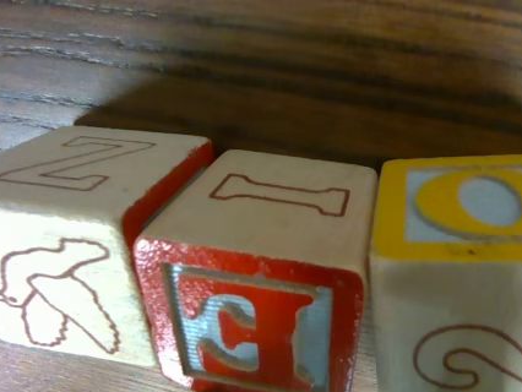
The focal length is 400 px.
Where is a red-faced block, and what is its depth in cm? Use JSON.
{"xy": [249, 251], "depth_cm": 4.9}
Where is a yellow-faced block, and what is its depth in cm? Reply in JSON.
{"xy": [511, 255], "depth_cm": 4.5}
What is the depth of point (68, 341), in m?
0.063
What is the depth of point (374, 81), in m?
0.065
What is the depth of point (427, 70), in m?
0.063
